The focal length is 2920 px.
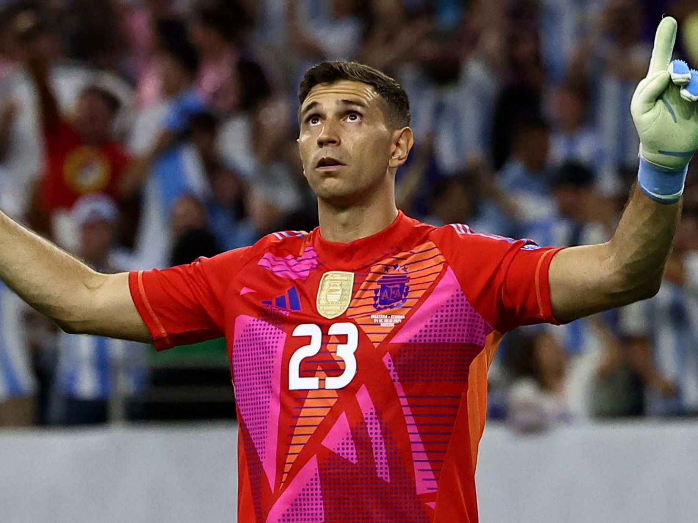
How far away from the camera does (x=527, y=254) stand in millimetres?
8586

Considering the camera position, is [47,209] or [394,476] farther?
[47,209]

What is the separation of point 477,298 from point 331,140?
0.84 m

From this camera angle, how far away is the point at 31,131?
21.0m

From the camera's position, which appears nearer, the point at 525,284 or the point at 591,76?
the point at 525,284

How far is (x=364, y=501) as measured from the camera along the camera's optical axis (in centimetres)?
848

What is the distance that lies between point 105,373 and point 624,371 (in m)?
3.18

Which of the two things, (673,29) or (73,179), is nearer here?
(673,29)

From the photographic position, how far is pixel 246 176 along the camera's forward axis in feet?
68.3

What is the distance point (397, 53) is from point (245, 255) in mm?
12963

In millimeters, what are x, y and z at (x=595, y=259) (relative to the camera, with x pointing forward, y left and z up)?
(8089, -682, 5)

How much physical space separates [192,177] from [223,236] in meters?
0.59

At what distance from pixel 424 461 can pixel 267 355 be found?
693mm

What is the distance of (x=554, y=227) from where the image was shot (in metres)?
19.2

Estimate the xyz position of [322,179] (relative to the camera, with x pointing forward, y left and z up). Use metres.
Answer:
(9.19, 0.08, 0.26)

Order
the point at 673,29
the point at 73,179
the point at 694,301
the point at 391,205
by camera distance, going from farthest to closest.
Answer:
1. the point at 73,179
2. the point at 694,301
3. the point at 391,205
4. the point at 673,29

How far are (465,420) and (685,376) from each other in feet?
27.5

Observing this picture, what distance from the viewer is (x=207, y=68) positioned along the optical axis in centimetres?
2222

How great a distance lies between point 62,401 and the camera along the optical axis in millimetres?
18164

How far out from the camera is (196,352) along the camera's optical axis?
17.4 m

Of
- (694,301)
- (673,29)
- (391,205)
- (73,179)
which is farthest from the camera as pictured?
(73,179)

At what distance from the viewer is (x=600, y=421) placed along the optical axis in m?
17.0

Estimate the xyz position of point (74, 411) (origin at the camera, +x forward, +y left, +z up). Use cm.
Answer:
(1801, 169, -93)
